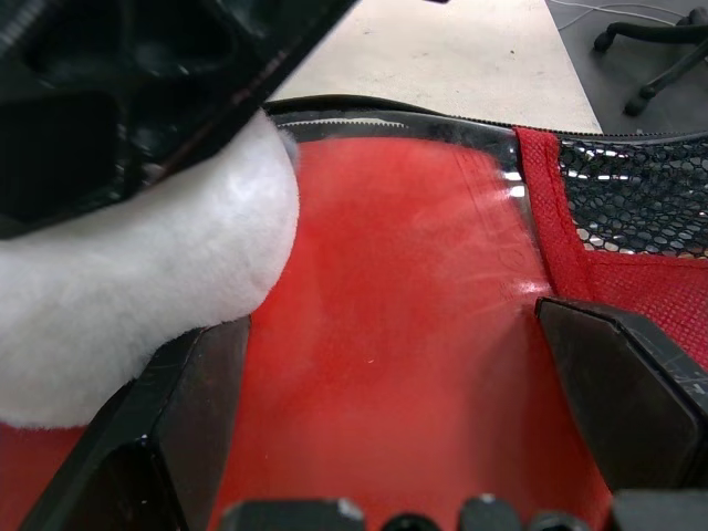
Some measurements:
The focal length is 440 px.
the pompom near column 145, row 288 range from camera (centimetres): 6.9
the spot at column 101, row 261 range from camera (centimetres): 6.6
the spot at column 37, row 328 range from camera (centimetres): 6.2
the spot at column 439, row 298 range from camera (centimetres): 11.0
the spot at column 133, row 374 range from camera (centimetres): 7.3
